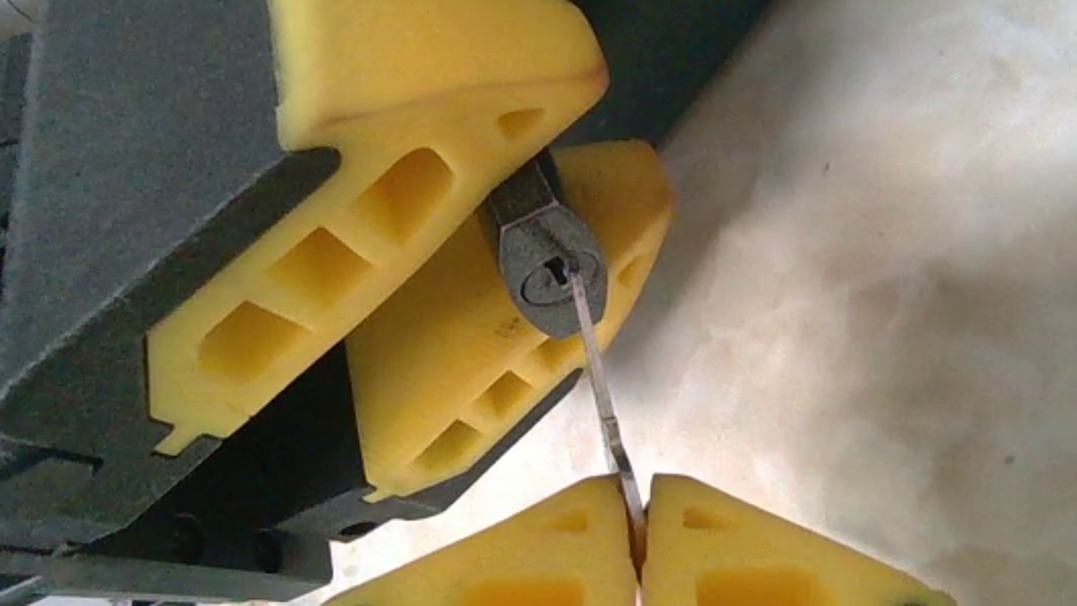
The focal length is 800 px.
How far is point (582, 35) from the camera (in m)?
0.101
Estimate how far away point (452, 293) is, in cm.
11.1
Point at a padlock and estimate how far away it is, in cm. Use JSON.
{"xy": [525, 228], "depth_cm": 9.9}
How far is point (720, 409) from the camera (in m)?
0.134
